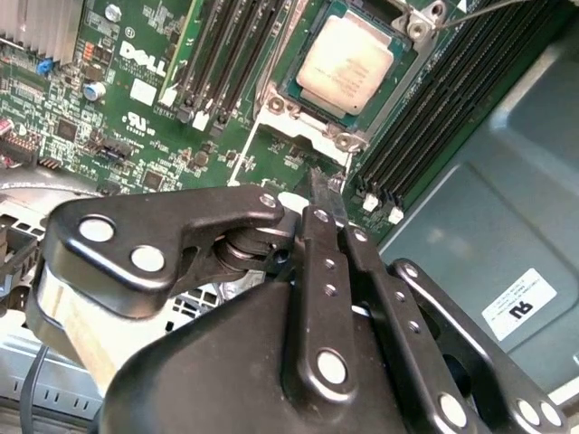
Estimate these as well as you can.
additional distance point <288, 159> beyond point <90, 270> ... 16.7 cm
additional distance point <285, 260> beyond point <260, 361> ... 5.0 cm
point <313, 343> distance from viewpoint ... 6.5 cm
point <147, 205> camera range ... 8.2 cm
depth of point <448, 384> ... 7.1 cm
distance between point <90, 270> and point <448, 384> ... 7.2 cm
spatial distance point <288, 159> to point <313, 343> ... 17.6 cm
